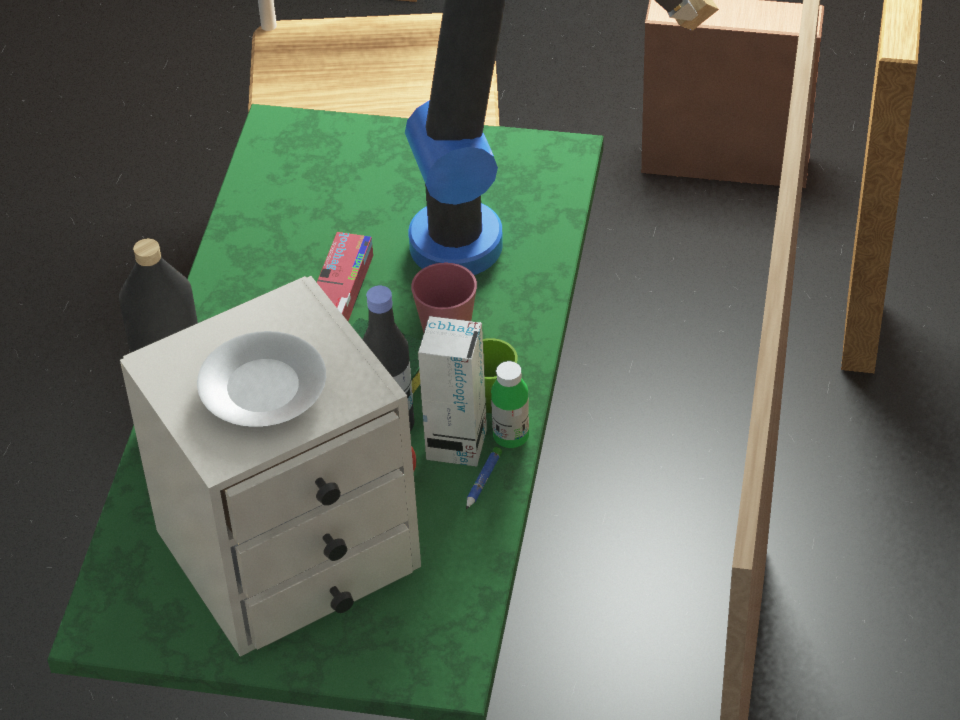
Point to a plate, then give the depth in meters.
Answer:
(261, 378), 2.534 meters

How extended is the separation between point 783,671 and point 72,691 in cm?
116.4

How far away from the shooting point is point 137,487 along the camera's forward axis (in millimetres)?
2837

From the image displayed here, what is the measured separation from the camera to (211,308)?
3045 millimetres

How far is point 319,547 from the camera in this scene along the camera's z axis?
8.482ft

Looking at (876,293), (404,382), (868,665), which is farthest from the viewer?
(876,293)

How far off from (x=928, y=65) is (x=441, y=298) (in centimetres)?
207.7

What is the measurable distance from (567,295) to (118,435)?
1345mm

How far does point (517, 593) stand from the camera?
3.850 meters

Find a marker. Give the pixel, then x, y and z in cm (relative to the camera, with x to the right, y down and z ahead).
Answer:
(483, 476), at (0.4, 14.4, 281.6)

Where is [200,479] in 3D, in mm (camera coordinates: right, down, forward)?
(-300, 128, 2451)

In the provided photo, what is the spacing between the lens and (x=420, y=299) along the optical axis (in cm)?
296.9

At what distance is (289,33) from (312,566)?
177.2 centimetres

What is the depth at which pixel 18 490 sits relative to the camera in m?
4.040

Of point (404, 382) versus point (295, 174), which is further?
point (295, 174)

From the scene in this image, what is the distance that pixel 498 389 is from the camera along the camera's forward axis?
2.800 metres

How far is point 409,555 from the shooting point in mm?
2690

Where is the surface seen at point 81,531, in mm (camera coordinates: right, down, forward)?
(-693, 298, 3972)

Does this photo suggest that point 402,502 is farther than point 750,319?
No
